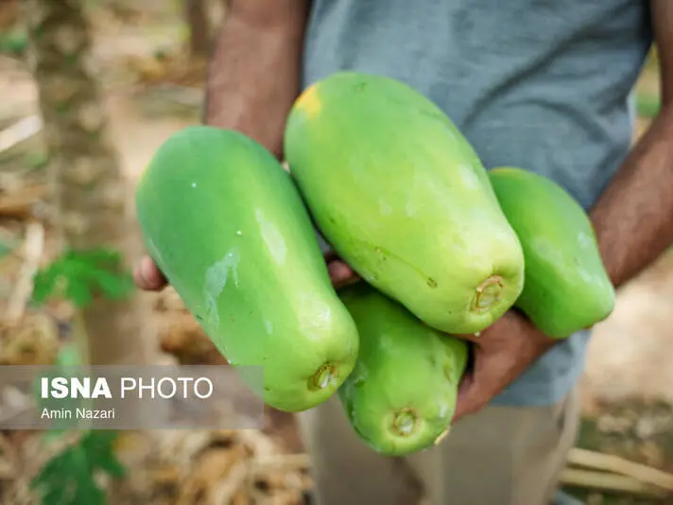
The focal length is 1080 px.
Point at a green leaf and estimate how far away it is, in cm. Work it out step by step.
Position in the image: (84, 277)
Edge pixels: (34, 283), (127, 272)
Span in pixels = √((127 - 34)² + (283 - 272)²) = 94 px
True span ≈ 10.9 cm
Depth = focal length · true span / span in pixels = 1080 · 10.9 / 94 = 125.2 cm
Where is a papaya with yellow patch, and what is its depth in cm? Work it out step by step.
Position in the image: (404, 199)
Edge pixels: (311, 85), (498, 316)
Span in pixels = √((498 - 311)² + (316 - 85)²) = 297 px
True span ≈ 23.3 cm
Depth = focal length · true span / span in pixels = 1080 · 23.3 / 297 = 84.7 cm
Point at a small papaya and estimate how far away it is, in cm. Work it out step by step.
Position in the image: (247, 262)
Edge pixels: (173, 134), (326, 398)
Span in pixels = √((326 - 173)² + (398 - 134)²) = 305 px
True span ≈ 23.7 cm
Depth = focal length · true span / span in pixels = 1080 · 23.7 / 305 = 83.9 cm
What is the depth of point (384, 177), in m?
0.84
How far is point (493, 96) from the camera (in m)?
1.06
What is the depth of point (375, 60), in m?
1.09
